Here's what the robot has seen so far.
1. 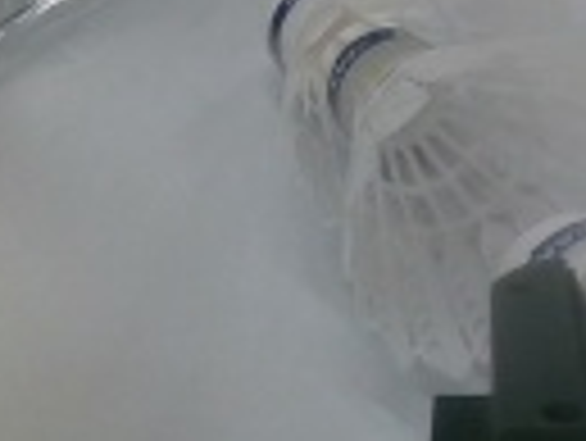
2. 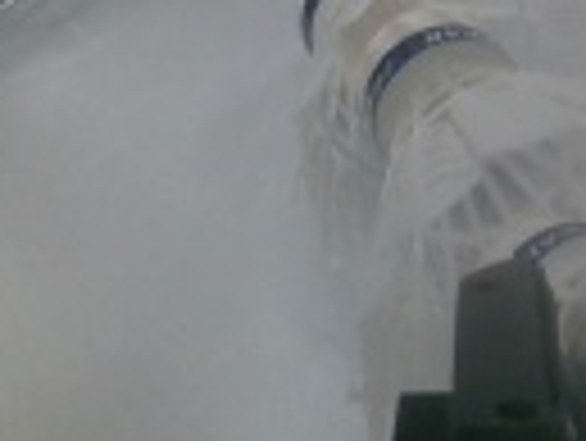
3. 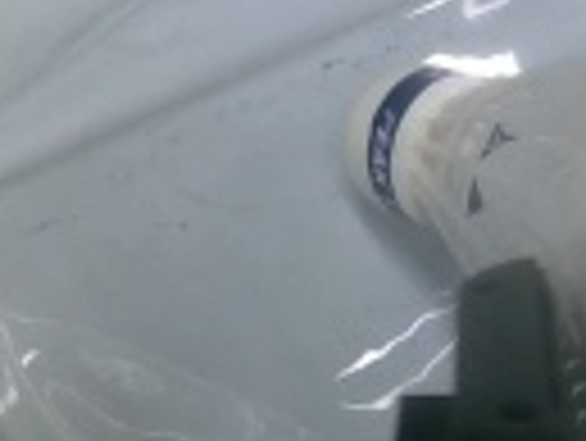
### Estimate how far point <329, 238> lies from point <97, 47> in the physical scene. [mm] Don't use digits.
sixty-four millimetres

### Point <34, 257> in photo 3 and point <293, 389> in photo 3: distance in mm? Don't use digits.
fifty-six millimetres

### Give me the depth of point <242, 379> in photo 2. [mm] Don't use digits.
one hundred sixty-seven millimetres

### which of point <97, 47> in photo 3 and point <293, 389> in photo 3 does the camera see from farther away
point <97, 47> in photo 3

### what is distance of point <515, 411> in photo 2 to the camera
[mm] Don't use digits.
seventy-four millimetres

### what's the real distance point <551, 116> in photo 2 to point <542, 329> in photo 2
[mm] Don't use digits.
forty-six millimetres

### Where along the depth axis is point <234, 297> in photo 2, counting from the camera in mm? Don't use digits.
one hundred seventy-nine millimetres

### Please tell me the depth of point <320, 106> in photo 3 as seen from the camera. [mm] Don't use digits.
one hundred eighty-eight millimetres

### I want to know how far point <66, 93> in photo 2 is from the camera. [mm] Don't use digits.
two hundred thirty-four millimetres

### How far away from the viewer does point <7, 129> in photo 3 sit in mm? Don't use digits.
two hundred five millimetres

